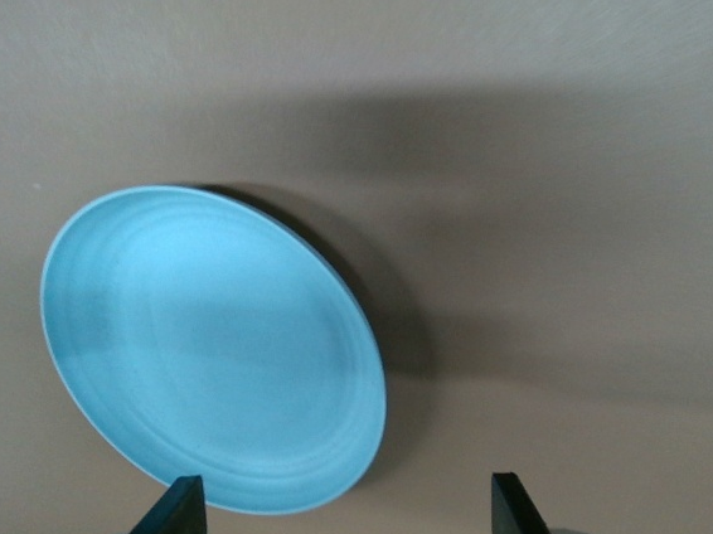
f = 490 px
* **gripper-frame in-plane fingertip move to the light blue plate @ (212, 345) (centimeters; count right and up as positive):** -8.7, 2.1
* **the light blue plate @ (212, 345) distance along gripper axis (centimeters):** 12.4
